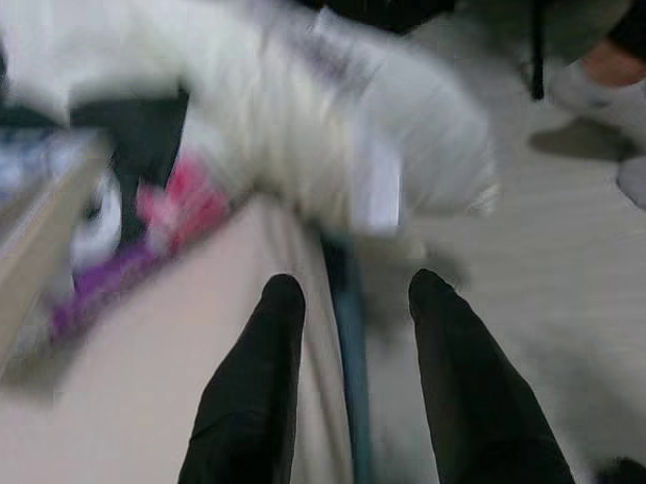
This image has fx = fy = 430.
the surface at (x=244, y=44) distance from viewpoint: 23.4 cm
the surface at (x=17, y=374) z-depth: 24.1 cm
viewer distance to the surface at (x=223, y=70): 23.1 cm
